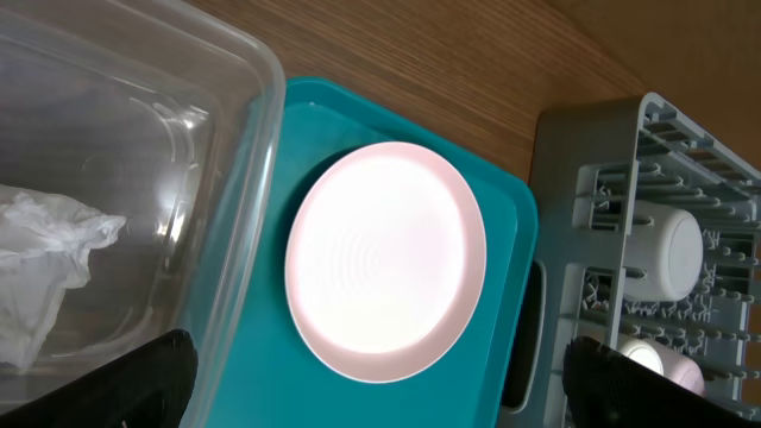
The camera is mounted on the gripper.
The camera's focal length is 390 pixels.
**How far forward is the tissue, measured from the fingertips along where the gripper points? Tell me briefly.**
3.0 in more.

**how far left-right is the tissue relative to the hand
Tell me briefly.**
It's 5.6 in to the left.

